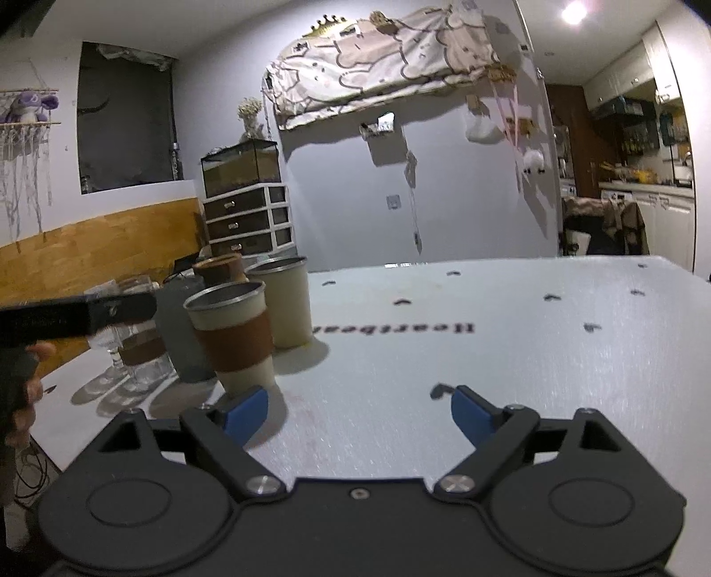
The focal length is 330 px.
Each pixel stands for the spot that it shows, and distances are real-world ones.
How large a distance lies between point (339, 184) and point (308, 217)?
0.20m

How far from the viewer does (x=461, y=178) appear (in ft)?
3.81

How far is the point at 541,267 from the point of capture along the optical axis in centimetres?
57.4

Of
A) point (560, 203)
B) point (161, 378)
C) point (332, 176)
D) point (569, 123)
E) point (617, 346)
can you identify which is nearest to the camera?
point (617, 346)

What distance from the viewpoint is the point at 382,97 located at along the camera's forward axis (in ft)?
3.58

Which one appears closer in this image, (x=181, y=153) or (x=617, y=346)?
(x=617, y=346)

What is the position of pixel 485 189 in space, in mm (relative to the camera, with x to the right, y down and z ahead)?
(467, -454, 1149)

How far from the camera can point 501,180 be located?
1.12m

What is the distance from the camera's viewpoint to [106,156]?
1.02m

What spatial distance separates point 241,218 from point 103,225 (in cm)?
60.5

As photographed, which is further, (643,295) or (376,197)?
(376,197)

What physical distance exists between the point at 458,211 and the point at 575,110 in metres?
2.62

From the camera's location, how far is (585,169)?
2540mm

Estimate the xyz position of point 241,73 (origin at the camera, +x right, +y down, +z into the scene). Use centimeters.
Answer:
(-58.8, -113.6, 122.6)

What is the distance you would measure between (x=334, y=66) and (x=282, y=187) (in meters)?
0.58

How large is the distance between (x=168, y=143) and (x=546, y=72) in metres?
3.01

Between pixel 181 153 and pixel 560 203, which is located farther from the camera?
pixel 181 153

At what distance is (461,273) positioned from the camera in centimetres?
60.9

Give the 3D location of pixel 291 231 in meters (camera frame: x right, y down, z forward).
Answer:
(-0.317, -0.341, 1.427)

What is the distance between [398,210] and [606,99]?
8.252ft

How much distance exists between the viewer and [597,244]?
1.10 metres

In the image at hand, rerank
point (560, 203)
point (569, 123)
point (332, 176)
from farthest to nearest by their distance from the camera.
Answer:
point (569, 123) > point (332, 176) > point (560, 203)

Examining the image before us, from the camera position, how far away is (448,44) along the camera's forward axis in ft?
3.08
